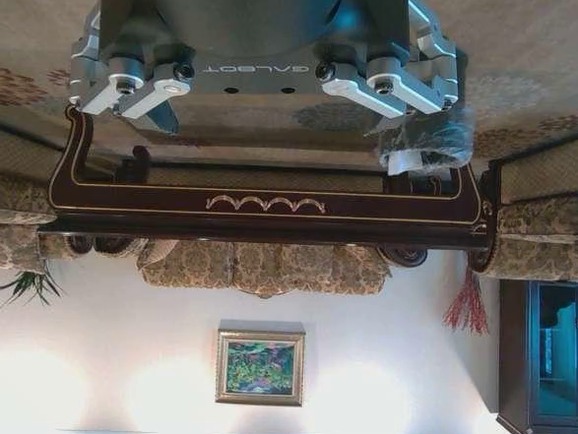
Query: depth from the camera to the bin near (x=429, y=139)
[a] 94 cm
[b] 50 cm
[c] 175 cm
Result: [a] 94 cm
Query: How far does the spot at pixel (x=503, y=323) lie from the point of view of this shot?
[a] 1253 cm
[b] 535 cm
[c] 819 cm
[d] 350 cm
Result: [d] 350 cm
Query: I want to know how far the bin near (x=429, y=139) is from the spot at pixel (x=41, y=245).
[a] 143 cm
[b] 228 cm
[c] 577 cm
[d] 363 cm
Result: [b] 228 cm
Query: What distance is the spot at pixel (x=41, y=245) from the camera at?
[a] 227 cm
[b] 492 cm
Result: [a] 227 cm
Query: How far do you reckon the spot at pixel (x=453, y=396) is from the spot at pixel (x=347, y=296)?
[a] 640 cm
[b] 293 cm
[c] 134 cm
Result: [c] 134 cm
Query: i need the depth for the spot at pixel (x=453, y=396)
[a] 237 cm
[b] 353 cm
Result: [b] 353 cm
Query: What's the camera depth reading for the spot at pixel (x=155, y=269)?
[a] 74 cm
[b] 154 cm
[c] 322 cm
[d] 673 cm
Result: [c] 322 cm
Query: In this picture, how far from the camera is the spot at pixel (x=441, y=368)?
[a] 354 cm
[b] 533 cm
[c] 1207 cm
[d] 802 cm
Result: [a] 354 cm
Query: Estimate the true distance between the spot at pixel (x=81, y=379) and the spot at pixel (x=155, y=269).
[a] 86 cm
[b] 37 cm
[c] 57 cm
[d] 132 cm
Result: [d] 132 cm
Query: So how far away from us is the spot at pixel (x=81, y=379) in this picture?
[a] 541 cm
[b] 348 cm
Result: [b] 348 cm
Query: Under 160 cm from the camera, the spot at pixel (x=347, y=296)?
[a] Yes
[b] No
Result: [b] No
